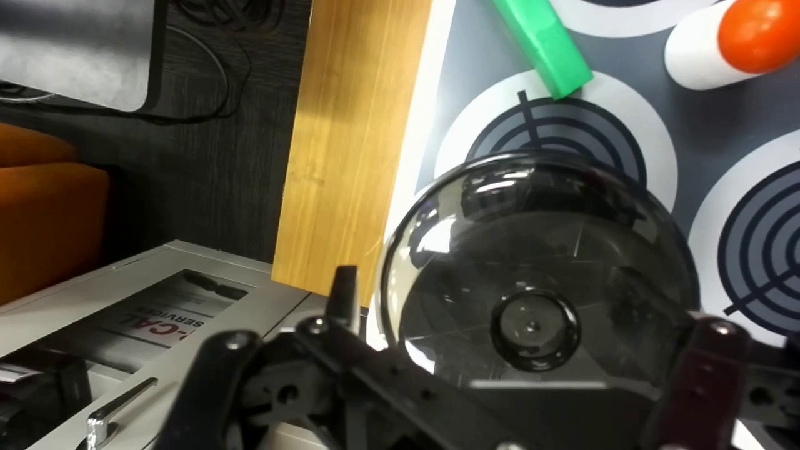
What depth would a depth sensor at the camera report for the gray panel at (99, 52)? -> Depth: 14.5 in.
